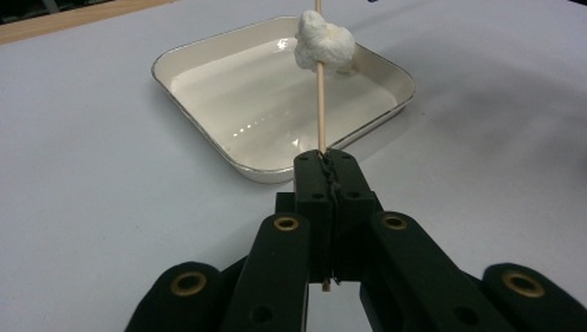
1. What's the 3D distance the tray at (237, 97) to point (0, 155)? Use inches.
About 6in, straight-line.
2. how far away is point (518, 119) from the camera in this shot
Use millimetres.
Looks like 222mm.
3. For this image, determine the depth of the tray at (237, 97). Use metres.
I'd estimate 0.22m.
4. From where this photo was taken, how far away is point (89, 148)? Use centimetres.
Roughly 19cm.
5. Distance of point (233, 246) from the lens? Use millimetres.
It's about 149mm away.
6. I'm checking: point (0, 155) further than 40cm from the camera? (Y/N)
N
